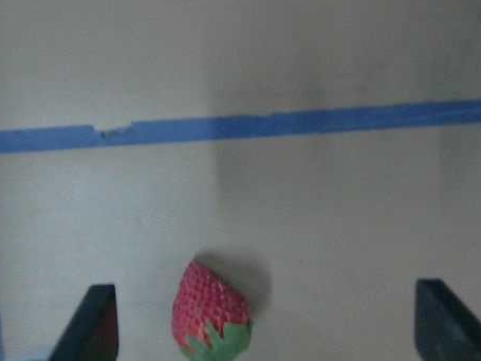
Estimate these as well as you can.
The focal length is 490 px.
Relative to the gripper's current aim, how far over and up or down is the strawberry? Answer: The offset is 0.7 inches left and 0.8 inches down.
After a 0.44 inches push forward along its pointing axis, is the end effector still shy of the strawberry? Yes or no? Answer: Yes.
